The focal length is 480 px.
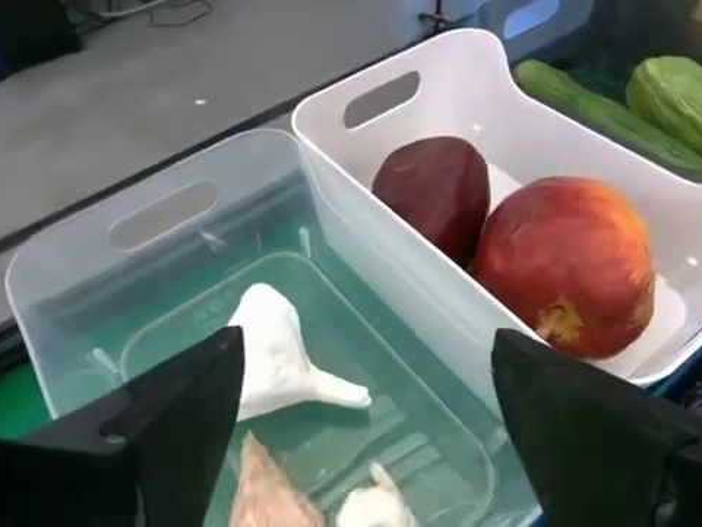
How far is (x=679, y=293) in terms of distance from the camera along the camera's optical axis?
24.8 centimetres

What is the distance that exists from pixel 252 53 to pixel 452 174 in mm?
2076

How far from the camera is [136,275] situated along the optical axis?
236 mm

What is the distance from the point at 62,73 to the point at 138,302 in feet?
7.53

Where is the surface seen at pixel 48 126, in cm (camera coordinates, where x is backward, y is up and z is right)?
(-177.9, 53.5, -118.1)

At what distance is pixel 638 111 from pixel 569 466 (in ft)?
1.02

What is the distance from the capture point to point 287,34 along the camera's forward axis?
84.12 inches

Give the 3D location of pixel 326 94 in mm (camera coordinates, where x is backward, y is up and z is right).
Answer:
(-250, 89, -13)

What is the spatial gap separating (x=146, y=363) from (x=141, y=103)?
189.5cm

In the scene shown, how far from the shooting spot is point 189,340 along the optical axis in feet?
0.81

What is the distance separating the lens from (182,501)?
7.3cm

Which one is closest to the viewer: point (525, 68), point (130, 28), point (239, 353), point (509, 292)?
point (239, 353)

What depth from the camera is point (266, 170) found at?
0.24 m

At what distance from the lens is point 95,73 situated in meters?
2.01

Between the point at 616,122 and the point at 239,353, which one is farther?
the point at 616,122

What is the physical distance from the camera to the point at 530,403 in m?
0.09

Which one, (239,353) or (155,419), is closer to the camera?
(155,419)
